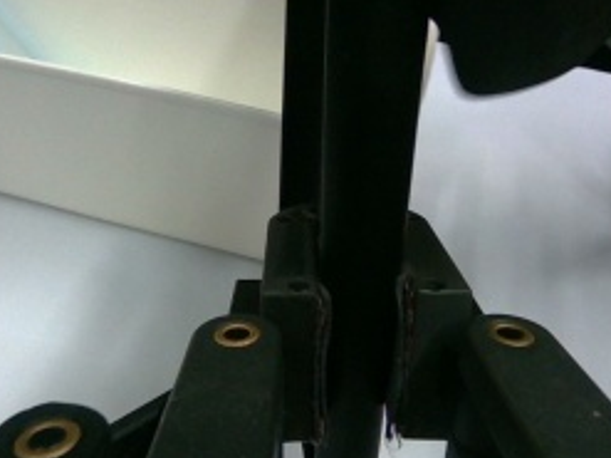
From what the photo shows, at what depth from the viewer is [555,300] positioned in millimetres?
260

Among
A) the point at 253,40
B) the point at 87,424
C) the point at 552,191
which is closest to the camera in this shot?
the point at 87,424

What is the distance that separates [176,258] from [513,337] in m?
0.210

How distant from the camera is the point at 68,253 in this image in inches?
10.37

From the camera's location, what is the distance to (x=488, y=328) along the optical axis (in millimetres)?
76

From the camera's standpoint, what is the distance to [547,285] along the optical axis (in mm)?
266

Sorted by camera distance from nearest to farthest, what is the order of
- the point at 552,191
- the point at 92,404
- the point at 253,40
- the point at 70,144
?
the point at 92,404, the point at 70,144, the point at 253,40, the point at 552,191

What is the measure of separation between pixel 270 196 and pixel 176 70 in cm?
12.2

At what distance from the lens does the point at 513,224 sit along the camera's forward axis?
29.3 centimetres

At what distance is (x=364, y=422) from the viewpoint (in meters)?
0.088

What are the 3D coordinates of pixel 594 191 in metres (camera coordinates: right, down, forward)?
(0.167, -0.021, 0.313)

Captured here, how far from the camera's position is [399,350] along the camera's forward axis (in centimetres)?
8.0

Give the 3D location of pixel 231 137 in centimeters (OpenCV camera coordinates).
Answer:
(-2.8, -3.5, 20.3)

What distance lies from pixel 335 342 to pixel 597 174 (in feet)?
0.979

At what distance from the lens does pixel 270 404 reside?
6.1 centimetres

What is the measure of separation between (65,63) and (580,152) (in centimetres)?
31.8

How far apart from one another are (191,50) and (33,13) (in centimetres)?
9.7

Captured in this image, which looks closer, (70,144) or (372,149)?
(372,149)

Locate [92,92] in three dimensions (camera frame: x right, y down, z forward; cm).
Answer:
(-8.3, -5.3, 20.7)

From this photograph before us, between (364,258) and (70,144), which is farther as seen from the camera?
(70,144)

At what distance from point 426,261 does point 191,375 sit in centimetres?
4.1

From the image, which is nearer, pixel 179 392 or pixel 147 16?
pixel 179 392

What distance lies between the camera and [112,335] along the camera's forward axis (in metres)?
0.234
